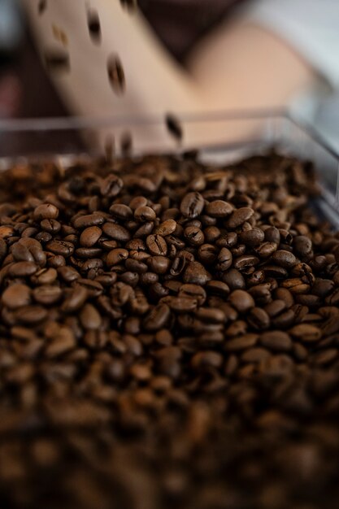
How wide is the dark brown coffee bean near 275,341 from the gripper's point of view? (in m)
0.007 metres
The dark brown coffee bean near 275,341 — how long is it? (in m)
0.011 metres
